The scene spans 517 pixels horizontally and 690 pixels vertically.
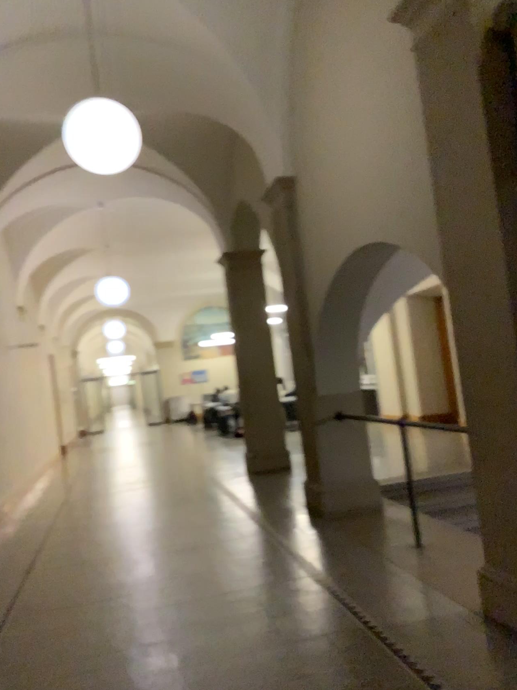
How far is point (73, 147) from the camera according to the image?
14.5ft

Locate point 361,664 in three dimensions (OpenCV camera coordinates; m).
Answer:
(0.49, 1.51, 3.09)

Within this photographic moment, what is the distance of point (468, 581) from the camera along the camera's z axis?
13.2 ft

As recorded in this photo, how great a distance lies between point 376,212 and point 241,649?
2979mm

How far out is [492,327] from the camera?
10.3ft

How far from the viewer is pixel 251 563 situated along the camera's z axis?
16.1 ft

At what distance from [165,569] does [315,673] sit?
2.15 meters

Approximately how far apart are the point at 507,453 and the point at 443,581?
1.32 metres

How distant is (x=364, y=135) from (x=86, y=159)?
77.5 inches

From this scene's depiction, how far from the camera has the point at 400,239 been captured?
438 cm

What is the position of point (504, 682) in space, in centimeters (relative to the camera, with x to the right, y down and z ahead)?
(104, 142, 274)

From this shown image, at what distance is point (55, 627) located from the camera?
405cm

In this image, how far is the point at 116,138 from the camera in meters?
4.46

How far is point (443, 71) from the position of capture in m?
3.36

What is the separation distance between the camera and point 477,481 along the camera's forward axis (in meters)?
3.39

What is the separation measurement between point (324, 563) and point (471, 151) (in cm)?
301

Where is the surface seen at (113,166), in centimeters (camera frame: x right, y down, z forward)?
(-100, -124, 457)
